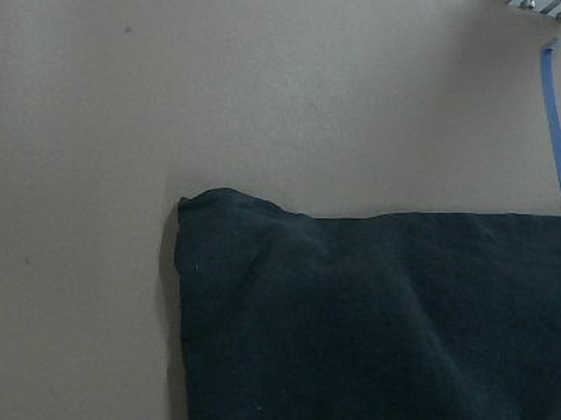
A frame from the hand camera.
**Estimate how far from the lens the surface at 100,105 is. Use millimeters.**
roughly 305 mm

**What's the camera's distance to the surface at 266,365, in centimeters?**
roughly 29.3 cm

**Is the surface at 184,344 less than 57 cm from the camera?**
yes

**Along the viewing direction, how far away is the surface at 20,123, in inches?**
roughly 11.3 in

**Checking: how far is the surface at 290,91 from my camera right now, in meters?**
roughly 0.350 m

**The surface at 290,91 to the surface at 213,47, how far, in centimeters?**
roughly 4.7 cm

